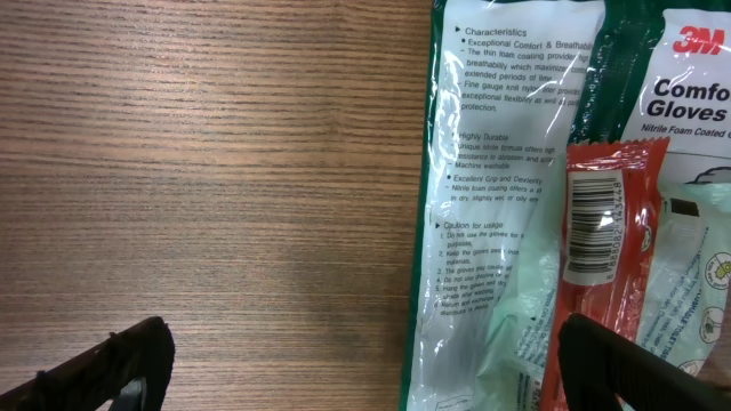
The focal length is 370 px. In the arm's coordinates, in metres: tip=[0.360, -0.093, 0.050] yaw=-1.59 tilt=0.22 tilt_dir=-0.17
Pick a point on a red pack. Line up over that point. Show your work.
Red pack: at (612, 170)
Spot straight below the gripper: (360, 253)
Error right in the image ~ 0.066 m
Error up in the image ~ 0.042 m
Image right, in the arm's axes = (cos(yaw), sin(yaw)) = (cos(-1.59), sin(-1.59)) = (-0.019, -1.000)
Image up, in the arm's axes = (-sin(yaw), cos(yaw)) = (1.000, -0.019)
Move = error right * image right + error up * image up = 0.066 * (-0.019, -1.000) + 0.042 * (1.000, -0.019) = (0.041, -0.067) m
Goal = tip + move = (0.360, -0.093) + (0.041, -0.067) = (0.401, -0.160) m
Length of the move = sqrt(0.041**2 + (-0.067)**2) = 0.079 m
Lined up before moving (within 0.02 m)? 0.079 >= 0.02, so no
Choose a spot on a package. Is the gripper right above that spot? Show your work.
Package: at (511, 46)
Spot straight below the gripper: (360, 253)
Error right in the image ~ 0.049 m
Error up in the image ~ 0.079 m
Image right, in the arm's axes = (cos(yaw), sin(yaw)) = (cos(-1.59), sin(-1.59)) = (-0.019, -1.000)
Image up, in the arm's axes = (-sin(yaw), cos(yaw)) = (1.000, -0.019)
Move = error right * image right + error up * image up = 0.049 * (-0.019, -1.000) + 0.079 * (1.000, -0.019) = (0.078, -0.051) m
Goal = tip + move = (0.360, -0.093) + (0.078, -0.051) = (0.438, -0.144) m
Length of the move = sqrt(0.078**2 + (-0.051)**2) = 0.093 m
Lined up (within 0.02 m)? 0.093 >= 0.02, so no
